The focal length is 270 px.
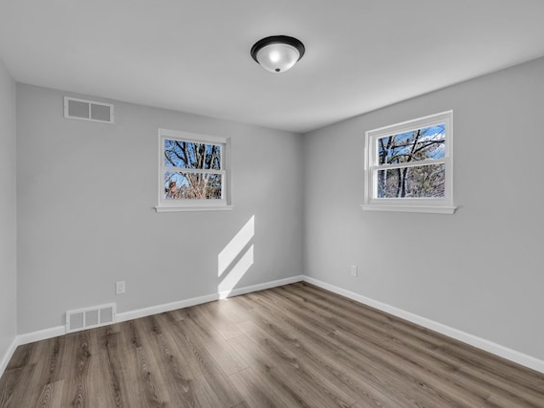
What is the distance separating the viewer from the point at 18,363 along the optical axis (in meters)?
2.13

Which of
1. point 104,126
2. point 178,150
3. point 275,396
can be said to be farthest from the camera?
point 178,150

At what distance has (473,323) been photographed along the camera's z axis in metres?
2.53

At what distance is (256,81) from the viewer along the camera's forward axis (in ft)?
8.25

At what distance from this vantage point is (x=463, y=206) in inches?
102

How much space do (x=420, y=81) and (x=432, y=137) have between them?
0.65m

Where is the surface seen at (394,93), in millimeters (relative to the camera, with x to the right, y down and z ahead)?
(1248, -1139, 2828)

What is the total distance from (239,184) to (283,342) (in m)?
2.07

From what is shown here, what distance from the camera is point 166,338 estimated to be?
8.40 ft

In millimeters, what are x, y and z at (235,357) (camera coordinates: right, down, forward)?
(-311, 1296, 2271)

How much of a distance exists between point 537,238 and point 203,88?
3.12m

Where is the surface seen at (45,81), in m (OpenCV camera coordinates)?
(-2.08, -1.12, 2.40)

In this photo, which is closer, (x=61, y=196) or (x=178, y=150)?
(x=61, y=196)

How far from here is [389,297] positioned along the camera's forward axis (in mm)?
3219

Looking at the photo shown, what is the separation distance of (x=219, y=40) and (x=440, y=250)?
9.00 feet

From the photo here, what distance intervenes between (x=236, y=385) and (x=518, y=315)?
2.32m

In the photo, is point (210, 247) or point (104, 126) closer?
point (104, 126)

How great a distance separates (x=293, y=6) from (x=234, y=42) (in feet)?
1.68

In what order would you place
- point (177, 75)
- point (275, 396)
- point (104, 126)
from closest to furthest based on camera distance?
point (275, 396) < point (177, 75) < point (104, 126)

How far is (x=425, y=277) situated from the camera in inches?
113

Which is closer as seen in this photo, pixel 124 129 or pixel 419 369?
pixel 419 369

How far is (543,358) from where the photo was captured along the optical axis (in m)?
2.16

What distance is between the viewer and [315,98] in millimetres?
2946
